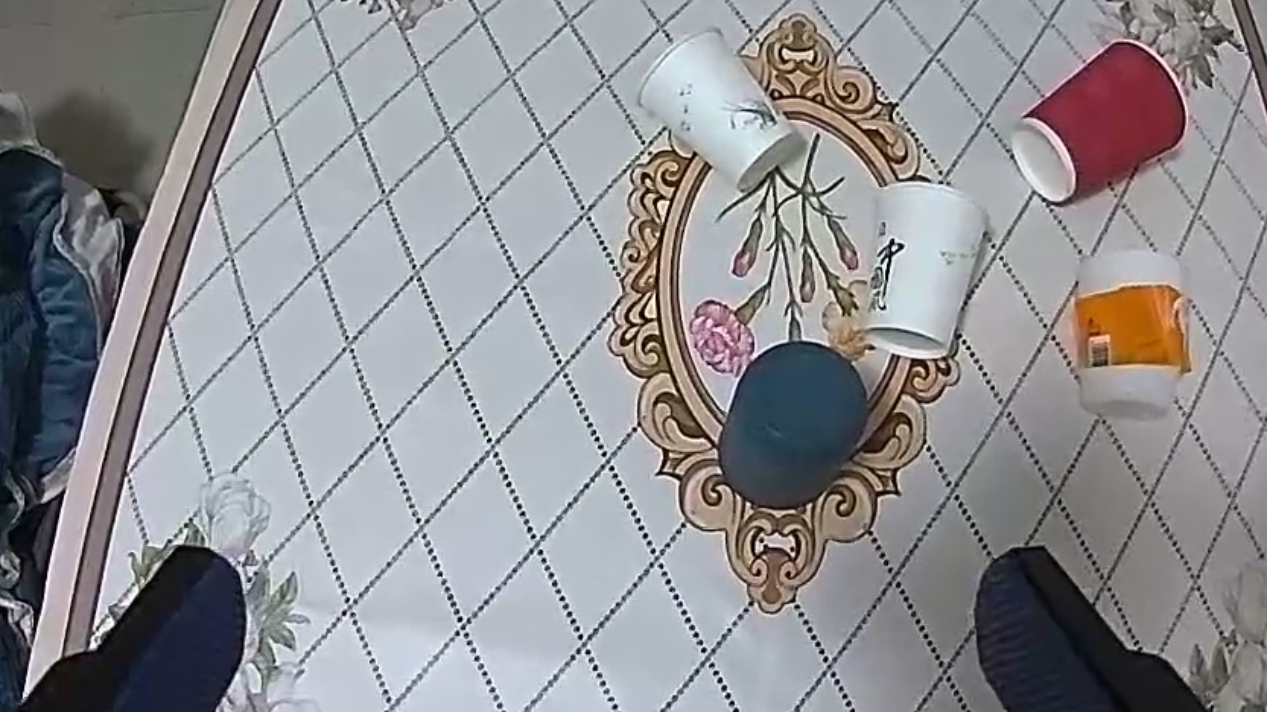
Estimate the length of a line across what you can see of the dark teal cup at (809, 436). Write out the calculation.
Real size ~ 6.6 cm
Endpoints: (735, 392), (850, 461)
Apparent size = sqrt((850 - 735)**2 + (461 - 392)**2) = 134 px
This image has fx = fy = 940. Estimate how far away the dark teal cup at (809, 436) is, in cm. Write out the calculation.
Depth = focal length * real size / apparent size = 940 * 6.6 / 134 = 46.3 cm
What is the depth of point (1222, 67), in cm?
62.3
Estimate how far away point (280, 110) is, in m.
0.635
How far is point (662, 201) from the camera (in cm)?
58.9
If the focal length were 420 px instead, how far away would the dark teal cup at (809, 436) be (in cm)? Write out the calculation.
Depth = focal length * real size / apparent size = 420 * 6.6 / 134 = 20.7 cm
